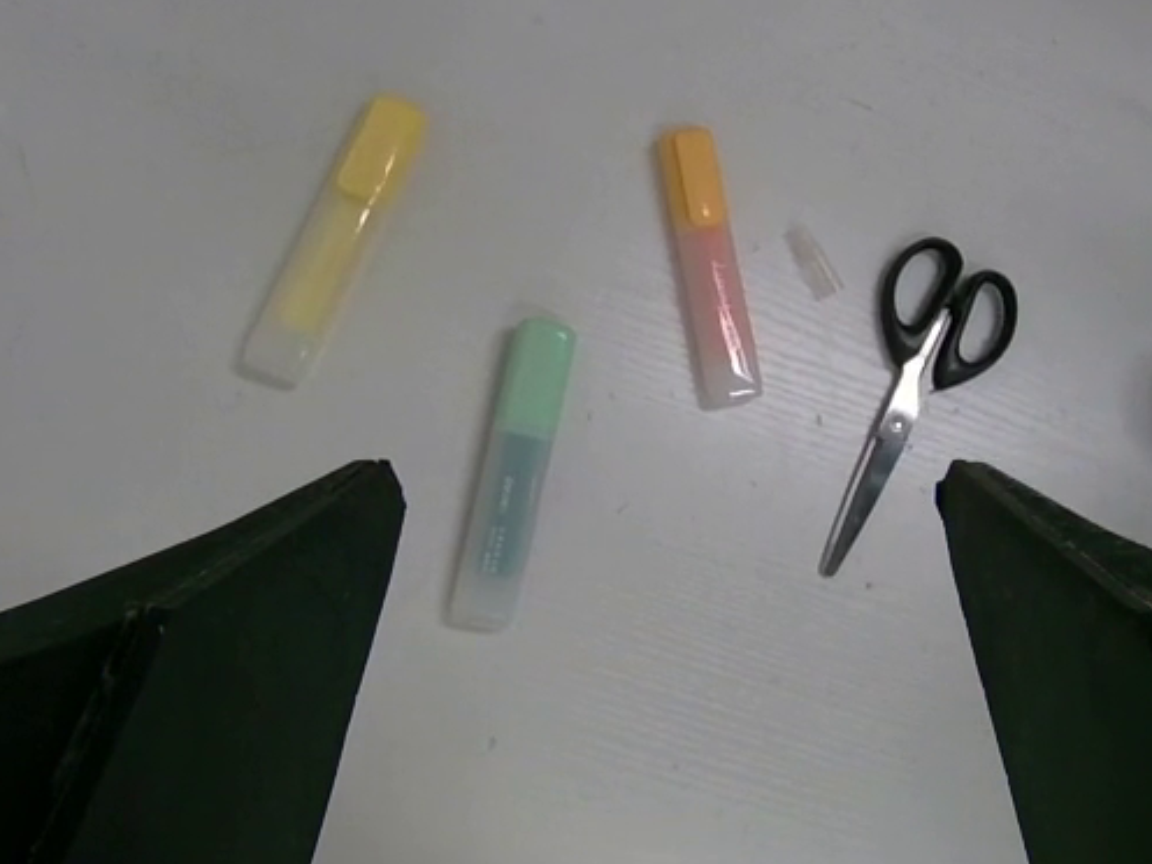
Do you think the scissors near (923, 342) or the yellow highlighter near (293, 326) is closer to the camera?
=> yellow highlighter
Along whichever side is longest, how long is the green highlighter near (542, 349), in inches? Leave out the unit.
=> 4.7
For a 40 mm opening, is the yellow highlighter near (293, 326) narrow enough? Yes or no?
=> yes
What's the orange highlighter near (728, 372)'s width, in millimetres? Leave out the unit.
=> 25
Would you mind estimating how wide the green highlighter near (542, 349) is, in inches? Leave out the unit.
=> 0.9
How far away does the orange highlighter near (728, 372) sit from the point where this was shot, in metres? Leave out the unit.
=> 0.374
